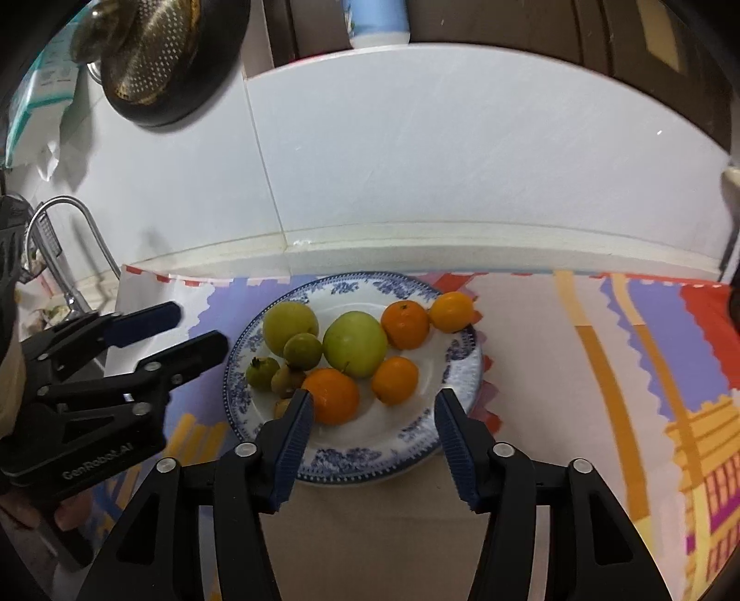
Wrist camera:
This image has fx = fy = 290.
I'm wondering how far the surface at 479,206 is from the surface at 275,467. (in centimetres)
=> 28.1 centimetres
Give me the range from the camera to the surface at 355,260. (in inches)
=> 12.1 inches
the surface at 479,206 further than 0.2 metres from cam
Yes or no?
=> yes
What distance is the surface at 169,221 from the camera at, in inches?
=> 12.0 inches
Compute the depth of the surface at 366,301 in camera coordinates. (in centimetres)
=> 28.5 centimetres
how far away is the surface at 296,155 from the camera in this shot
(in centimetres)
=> 24.4 centimetres
